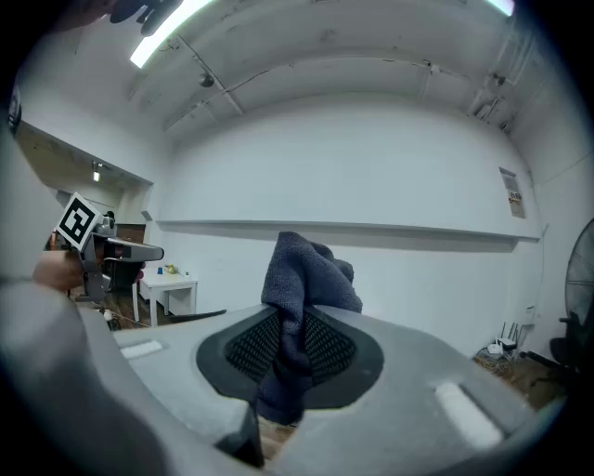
Input: quick check: point (229, 222) or point (371, 297) closer to cam?
Output: point (371, 297)
Input: Depth reading at point (406, 146)?
Output: 0.90 metres
Input: Could you tell me how far apart point (189, 276) and point (229, 222) really are?
Output: 0.97 metres
Input: Work out how far point (189, 276) is from the camera's viewpoint.
Output: 1.55 metres
